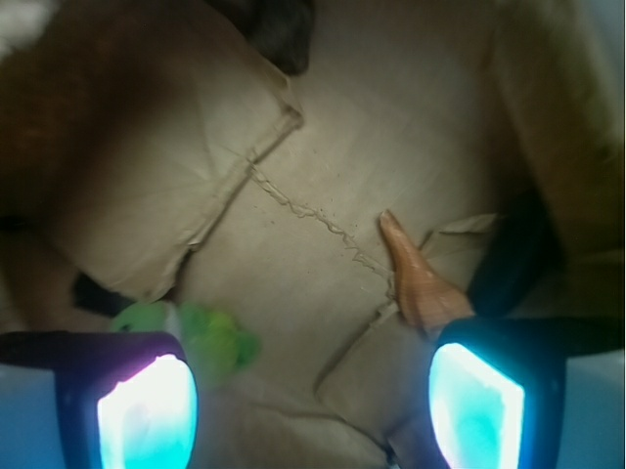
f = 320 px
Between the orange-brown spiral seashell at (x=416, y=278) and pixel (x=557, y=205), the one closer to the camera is pixel (x=557, y=205).
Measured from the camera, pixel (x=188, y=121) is 17 cm away.
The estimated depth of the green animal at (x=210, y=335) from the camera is 15 cm.
